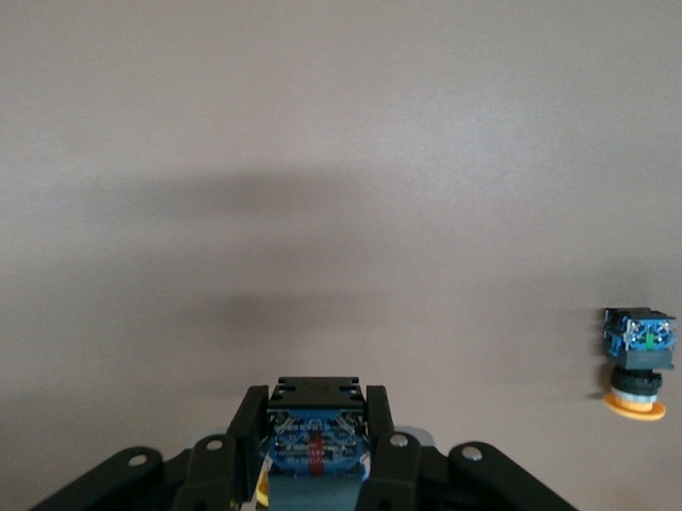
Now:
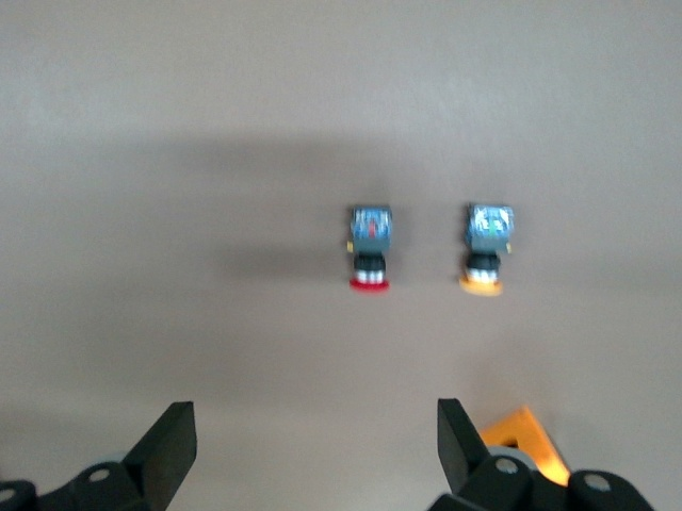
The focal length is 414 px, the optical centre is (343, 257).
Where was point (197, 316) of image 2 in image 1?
hidden
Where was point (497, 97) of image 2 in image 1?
[636, 188]
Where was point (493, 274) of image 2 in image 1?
[653, 397]
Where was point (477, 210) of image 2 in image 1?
[629, 322]
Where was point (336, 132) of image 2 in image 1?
[447, 239]
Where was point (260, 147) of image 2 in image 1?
[355, 261]
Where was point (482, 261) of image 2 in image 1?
[636, 380]
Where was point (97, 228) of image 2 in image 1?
[152, 367]
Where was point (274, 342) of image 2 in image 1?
hidden
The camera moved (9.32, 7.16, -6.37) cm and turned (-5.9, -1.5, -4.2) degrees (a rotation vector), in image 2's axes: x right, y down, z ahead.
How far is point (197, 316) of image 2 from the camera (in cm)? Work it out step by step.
Match in image 1: hidden, so can't triangulate
Depth by eye ≈ 42.6 cm
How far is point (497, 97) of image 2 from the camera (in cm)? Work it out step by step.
Match in image 1: (636, 188)
Lens distortion: small
With the camera's turn undone = (636, 188) rotated by (5.9, 1.5, 4.2) degrees = (665, 165)
Parallax in x = 665 - 497 = 168 px
Pixels from centre = 665 - 343 = 322 px
Depth = (focal length · move right - pixels from centre · move ahead) / parallax = (414 · 9.32 - 322 · (-6.37)) / 168 = (3858.48 - (-2051.14)) / 168 = 5909.62 / 168 = 35.2 cm
